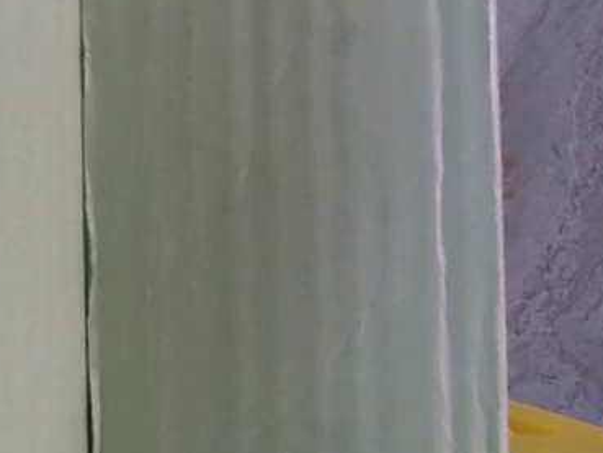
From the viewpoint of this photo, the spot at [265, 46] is 6.3 cm away.
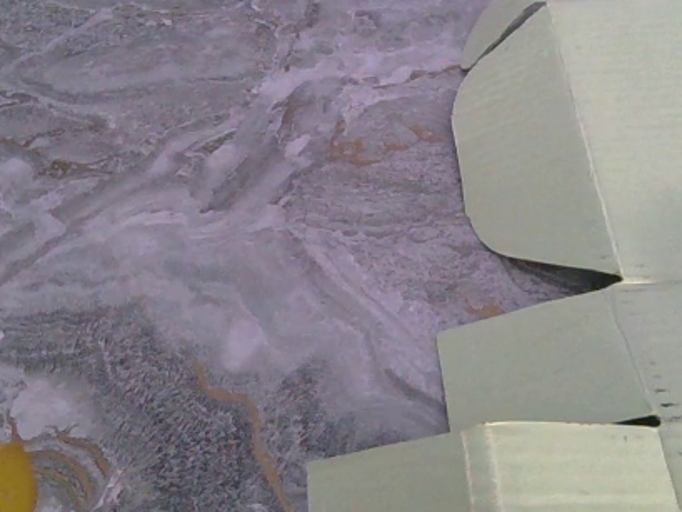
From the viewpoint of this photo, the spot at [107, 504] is 15.6 cm away.
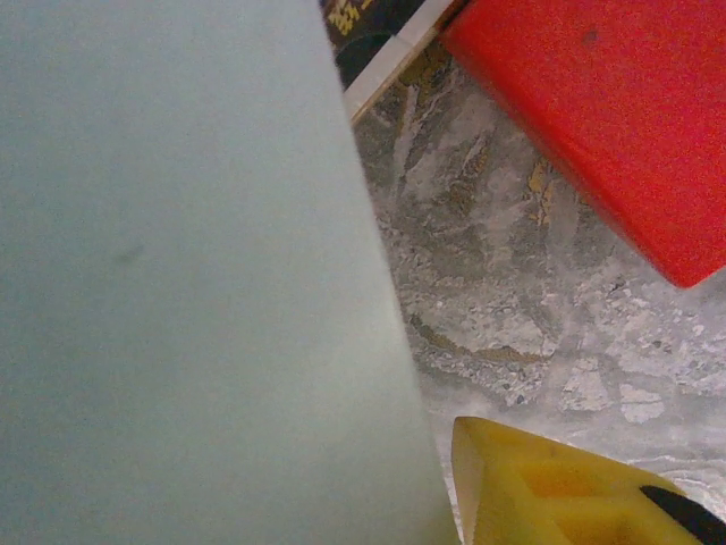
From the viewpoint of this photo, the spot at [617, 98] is 6.2 cm away.
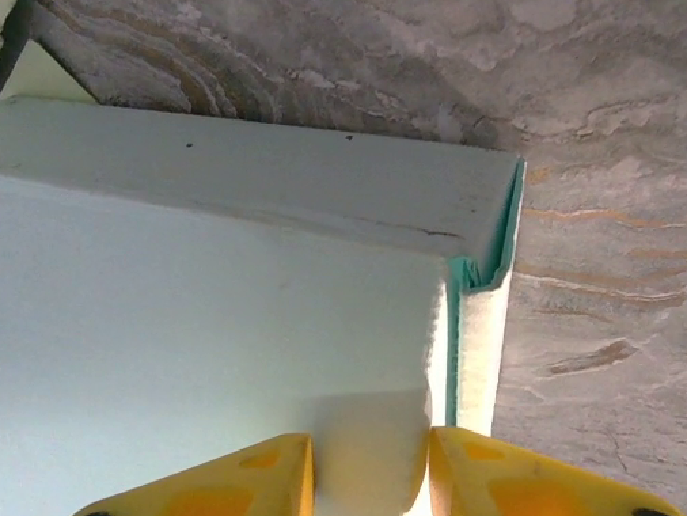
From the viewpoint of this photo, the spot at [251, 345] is 9.7 cm away.
